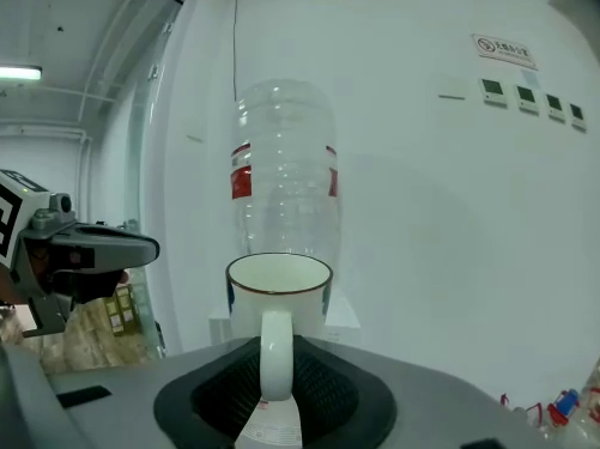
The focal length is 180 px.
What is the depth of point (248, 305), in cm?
10.6
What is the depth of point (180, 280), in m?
0.749
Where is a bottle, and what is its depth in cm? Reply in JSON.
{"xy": [283, 170], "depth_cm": 30.8}
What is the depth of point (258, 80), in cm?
59.8
